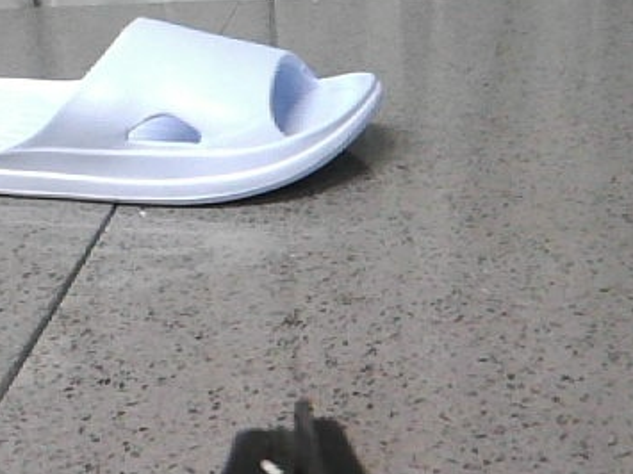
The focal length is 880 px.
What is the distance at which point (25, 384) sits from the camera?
264 millimetres

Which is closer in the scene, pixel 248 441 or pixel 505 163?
pixel 248 441

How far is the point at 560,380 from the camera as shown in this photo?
0.838 feet

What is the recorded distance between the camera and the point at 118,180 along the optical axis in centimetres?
37.2

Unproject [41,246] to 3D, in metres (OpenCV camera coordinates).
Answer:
(-0.110, 0.004, 0.346)

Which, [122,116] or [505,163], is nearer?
[122,116]

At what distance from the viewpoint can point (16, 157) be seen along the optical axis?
38.0cm

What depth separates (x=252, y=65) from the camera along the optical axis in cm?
39.9

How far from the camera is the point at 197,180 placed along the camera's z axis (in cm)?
36.7

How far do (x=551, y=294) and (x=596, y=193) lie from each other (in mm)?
85

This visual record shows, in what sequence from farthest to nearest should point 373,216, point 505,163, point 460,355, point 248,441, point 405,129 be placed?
point 405,129 > point 505,163 > point 373,216 > point 460,355 > point 248,441

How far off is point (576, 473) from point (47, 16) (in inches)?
23.95

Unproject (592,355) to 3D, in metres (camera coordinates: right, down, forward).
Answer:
(0.082, 0.035, 0.265)

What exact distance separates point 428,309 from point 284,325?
0.048m

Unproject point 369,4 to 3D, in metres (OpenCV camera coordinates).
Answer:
(0.041, -0.180, 0.688)

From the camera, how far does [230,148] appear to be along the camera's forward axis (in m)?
0.365

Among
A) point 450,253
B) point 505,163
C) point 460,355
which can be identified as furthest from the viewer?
point 505,163

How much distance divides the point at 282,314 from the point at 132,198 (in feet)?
0.369

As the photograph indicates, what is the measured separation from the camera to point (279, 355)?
27.2cm

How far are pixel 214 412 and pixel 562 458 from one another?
9.4cm

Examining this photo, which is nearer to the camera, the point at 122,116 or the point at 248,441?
the point at 248,441

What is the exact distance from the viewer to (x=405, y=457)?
229 mm

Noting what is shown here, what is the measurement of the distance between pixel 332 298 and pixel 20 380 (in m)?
0.105
